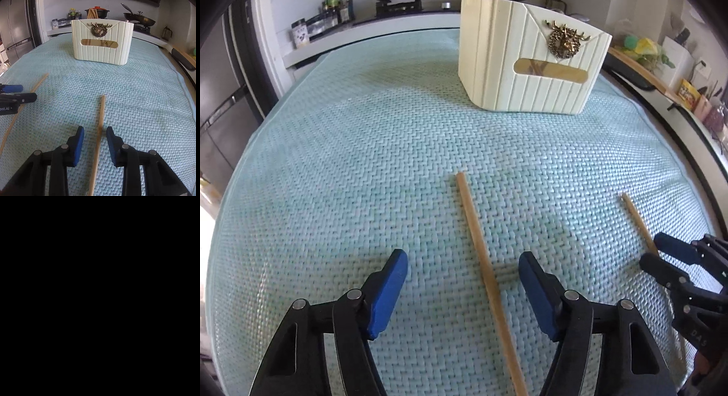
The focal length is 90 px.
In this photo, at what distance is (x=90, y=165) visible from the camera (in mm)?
93

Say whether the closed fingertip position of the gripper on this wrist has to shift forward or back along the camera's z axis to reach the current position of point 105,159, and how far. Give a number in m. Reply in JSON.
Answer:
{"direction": "back", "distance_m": 0.029}

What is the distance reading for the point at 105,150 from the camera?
0.106 meters

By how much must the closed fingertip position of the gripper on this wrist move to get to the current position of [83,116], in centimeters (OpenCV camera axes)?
(-1.9, -1.8, 1.2)

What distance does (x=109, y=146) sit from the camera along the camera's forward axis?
90 millimetres

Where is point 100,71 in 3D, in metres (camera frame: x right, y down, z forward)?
(0.005, -0.063, 0.214)

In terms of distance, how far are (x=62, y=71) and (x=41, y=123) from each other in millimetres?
144

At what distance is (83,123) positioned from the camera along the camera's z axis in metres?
0.131

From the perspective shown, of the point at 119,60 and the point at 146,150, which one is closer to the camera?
the point at 146,150

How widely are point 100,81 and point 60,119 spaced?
10.9 cm

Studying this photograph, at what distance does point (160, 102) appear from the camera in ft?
0.531

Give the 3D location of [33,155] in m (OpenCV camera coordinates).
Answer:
(-0.055, 0.048, 0.053)

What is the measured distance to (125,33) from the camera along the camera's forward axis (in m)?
0.169

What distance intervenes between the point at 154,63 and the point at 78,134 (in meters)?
0.331

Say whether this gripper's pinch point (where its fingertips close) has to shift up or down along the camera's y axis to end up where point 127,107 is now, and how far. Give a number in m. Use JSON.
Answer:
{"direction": "up", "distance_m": 0.029}

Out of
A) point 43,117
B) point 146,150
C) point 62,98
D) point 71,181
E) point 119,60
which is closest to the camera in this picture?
point 71,181

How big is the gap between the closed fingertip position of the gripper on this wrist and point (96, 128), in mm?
3

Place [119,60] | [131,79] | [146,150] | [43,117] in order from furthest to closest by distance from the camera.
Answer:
1. [119,60]
2. [131,79]
3. [43,117]
4. [146,150]

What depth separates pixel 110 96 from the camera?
0.547 feet

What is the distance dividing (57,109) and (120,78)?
0.144 m

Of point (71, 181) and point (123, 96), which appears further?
point (123, 96)

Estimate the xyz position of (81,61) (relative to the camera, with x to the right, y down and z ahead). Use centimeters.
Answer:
(-4.8, -10.6, 25.2)

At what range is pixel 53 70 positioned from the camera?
0.732 ft

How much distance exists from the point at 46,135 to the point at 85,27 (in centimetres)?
23.8

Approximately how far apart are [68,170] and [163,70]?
1.190 ft

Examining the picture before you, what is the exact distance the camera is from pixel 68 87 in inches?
7.02
